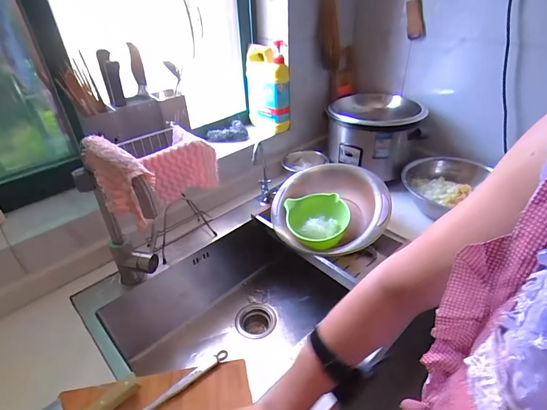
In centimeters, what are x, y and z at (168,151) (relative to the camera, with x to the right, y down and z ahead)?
(-19.6, -9.9, 63.7)

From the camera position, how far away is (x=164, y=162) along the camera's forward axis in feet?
2.097

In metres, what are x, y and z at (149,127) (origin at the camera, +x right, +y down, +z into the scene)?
(-0.293, -0.182, 0.802)

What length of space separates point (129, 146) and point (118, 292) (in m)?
0.327

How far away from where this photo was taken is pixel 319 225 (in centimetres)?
87.4

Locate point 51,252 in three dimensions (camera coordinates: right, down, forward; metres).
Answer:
(-0.507, 0.109, 0.776)

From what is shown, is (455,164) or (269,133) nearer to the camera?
(455,164)

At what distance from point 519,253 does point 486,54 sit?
1.084 metres

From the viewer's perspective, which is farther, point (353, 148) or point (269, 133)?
point (269, 133)

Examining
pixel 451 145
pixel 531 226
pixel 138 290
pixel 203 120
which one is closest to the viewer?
pixel 531 226

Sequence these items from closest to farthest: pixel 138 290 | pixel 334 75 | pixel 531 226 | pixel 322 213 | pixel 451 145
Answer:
pixel 531 226
pixel 138 290
pixel 322 213
pixel 334 75
pixel 451 145

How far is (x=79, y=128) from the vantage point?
75.6 centimetres

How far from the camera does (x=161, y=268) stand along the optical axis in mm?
811

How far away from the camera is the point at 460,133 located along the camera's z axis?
116.5cm

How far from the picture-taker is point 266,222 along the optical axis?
920 millimetres

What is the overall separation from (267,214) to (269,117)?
1.018 ft

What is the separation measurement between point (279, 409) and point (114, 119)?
2.152ft

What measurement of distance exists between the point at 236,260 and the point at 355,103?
614 mm

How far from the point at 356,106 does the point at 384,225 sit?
454 mm

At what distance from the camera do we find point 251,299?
38.23 inches

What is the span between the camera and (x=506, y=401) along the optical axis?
0.188 meters

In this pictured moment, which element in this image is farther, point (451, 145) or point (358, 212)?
point (451, 145)

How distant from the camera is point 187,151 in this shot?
0.667m
